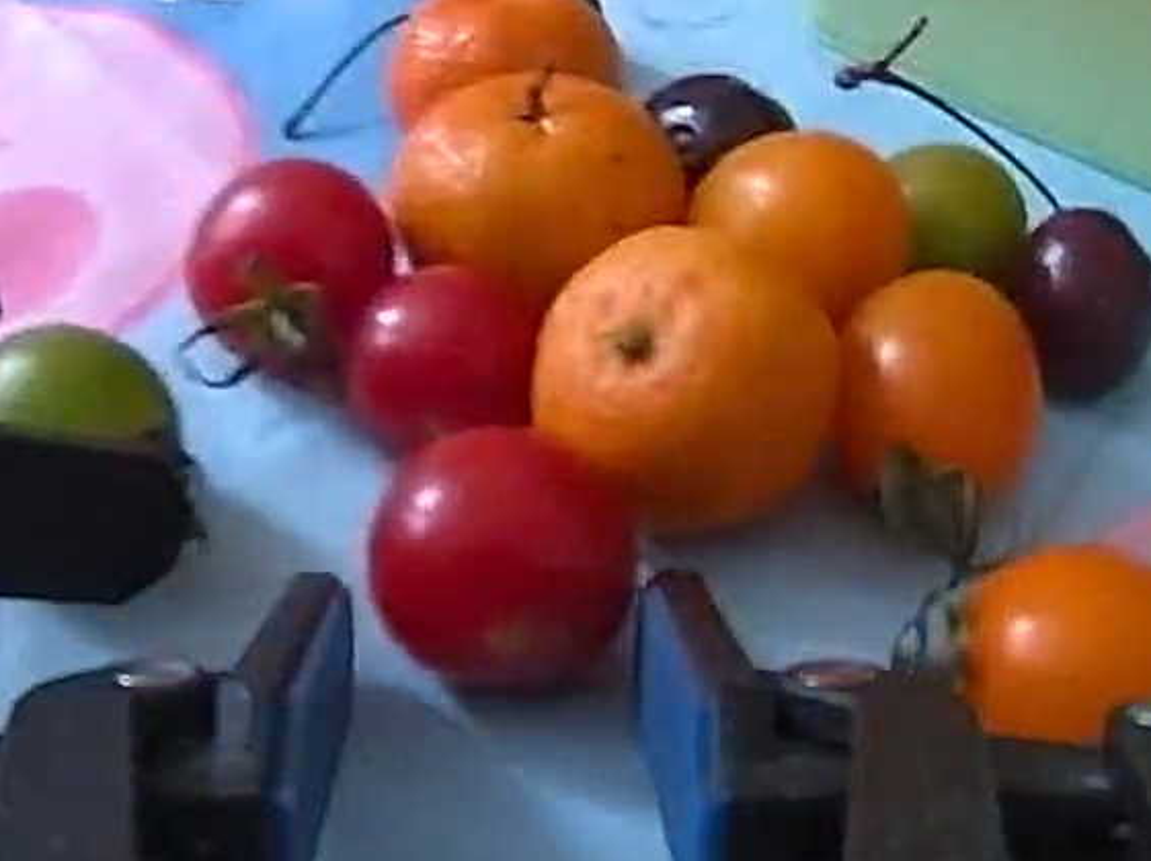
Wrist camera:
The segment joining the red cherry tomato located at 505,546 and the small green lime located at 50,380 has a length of 5.9 cm.
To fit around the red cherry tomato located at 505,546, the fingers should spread 2.7 cm.
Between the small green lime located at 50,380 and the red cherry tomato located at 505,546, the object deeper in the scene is the small green lime.
